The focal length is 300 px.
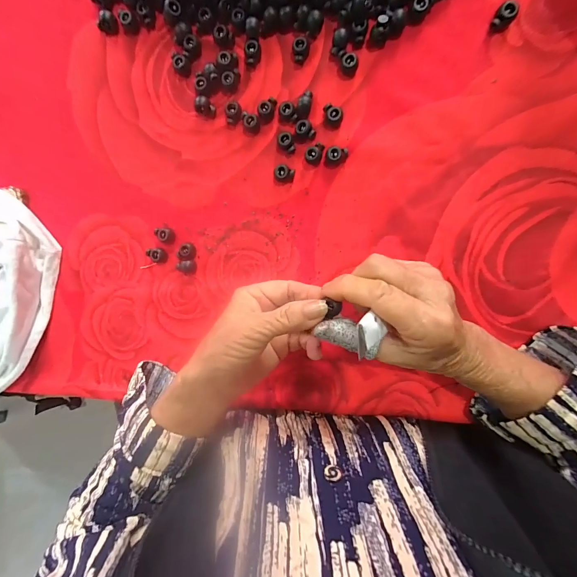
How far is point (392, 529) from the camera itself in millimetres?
178

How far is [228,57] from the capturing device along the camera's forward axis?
262 millimetres

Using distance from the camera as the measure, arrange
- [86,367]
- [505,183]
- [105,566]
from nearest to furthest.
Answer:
[105,566], [505,183], [86,367]

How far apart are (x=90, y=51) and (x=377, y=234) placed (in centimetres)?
33.0

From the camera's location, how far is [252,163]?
28.3cm

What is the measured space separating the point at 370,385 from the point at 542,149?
0.823 feet

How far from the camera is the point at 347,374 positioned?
28.7cm

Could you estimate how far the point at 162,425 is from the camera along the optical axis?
0.234 metres

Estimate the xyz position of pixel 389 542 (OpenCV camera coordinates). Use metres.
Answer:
(0.056, 0.142, 0.171)

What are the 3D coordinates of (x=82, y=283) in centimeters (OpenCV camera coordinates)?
(-22.0, -0.6, 31.5)

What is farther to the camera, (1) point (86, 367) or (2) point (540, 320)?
(1) point (86, 367)

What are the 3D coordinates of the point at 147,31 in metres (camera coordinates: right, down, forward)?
(-0.134, -0.244, 0.275)

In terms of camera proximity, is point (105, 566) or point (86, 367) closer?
point (105, 566)

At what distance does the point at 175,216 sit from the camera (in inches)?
11.69

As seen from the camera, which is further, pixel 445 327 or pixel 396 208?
pixel 396 208

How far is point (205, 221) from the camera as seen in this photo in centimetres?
29.5

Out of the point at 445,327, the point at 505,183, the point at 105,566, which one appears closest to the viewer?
the point at 445,327

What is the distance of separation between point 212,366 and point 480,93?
309mm

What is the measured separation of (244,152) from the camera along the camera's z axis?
0.928ft

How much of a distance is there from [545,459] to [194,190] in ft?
1.264

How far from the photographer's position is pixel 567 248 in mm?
254

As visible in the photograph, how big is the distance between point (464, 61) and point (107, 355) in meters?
0.439

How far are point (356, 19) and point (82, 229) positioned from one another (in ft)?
1.061
